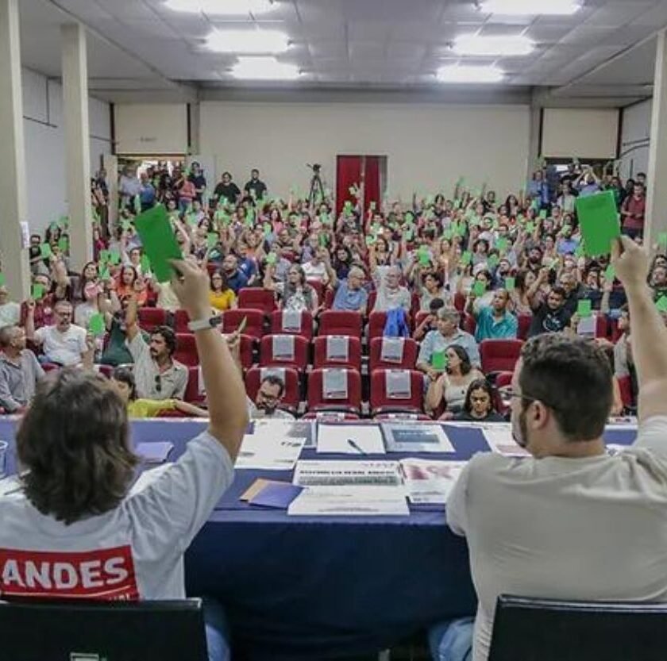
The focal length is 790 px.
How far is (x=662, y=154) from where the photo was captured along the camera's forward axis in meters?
9.61

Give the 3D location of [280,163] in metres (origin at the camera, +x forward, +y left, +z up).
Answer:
(17.31, 1.16, 3.65)

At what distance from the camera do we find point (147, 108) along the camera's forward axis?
56.3 feet

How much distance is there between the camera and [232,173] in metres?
17.3

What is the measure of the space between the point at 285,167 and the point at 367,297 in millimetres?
9503

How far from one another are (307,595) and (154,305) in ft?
22.7

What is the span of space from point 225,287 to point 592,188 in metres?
7.78

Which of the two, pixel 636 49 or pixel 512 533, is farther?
pixel 636 49

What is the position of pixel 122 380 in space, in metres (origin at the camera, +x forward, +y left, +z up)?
(4.39, 1.17, -0.28)

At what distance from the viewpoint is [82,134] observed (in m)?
9.57

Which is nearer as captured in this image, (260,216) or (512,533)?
(512,533)

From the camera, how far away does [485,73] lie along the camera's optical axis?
1344cm

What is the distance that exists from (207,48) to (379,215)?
5244 millimetres

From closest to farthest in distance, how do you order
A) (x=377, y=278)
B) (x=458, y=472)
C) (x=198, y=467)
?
(x=198, y=467)
(x=458, y=472)
(x=377, y=278)

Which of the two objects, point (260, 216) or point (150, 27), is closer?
point (150, 27)

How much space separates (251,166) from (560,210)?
23.0 feet

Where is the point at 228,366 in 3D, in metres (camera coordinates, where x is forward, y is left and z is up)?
(1.54, 0.21, -0.07)

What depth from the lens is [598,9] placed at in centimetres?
851

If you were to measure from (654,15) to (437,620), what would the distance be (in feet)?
28.2

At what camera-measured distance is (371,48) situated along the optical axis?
36.8ft

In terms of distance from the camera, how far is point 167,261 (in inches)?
61.6

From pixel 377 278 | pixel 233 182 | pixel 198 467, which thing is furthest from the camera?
pixel 233 182

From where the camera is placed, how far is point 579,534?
1.46 metres
